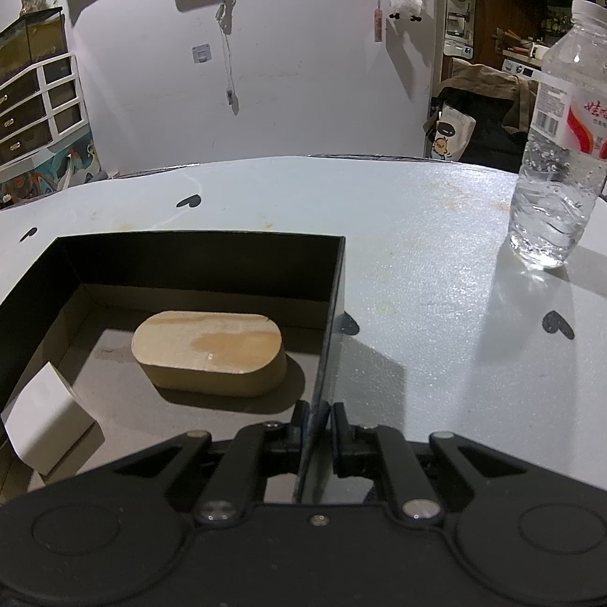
- the oval wooden block seen at x=209, y=353 width estimate: 4.3cm
- 3D distance between the oval wooden block seen at x=209, y=353 and the small white box seen at x=43, y=422: 10.1cm
